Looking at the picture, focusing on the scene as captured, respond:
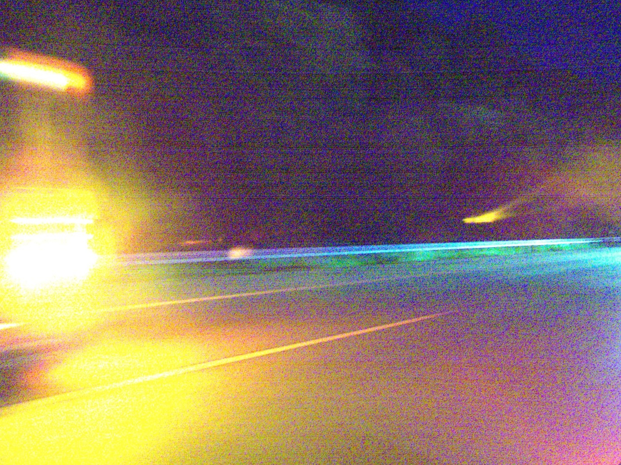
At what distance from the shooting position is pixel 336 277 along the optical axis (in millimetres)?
11971

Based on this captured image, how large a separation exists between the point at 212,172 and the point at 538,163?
132ft

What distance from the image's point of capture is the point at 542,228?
31821mm

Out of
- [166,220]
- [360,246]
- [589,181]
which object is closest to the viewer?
[166,220]

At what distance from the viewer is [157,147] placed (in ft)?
60.7

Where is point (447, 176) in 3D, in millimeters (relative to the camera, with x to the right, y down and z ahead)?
(10919, -4300, 32278)

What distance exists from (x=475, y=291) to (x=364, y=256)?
30.1 ft

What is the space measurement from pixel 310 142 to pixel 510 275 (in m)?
13.7

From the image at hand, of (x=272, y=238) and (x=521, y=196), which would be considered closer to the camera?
(x=272, y=238)

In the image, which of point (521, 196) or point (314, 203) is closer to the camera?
point (314, 203)

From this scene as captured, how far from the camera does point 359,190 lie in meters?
21.5

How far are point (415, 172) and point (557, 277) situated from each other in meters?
13.5

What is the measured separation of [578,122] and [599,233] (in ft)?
115

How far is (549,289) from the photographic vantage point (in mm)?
9634

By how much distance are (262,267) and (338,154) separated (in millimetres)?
11172

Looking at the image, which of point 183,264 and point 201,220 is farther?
point 201,220

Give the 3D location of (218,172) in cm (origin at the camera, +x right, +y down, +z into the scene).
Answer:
(-361, -227, 1631)

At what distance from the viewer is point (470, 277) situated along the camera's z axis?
39.0ft

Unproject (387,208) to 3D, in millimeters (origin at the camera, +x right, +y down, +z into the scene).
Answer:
(4106, -1218, 21649)

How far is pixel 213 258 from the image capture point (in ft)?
41.4

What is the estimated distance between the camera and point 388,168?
24358 mm

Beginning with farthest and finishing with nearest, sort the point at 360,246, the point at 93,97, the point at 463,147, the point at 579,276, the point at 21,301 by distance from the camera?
the point at 463,147 > the point at 360,246 > the point at 579,276 > the point at 93,97 > the point at 21,301

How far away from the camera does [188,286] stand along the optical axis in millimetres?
10289
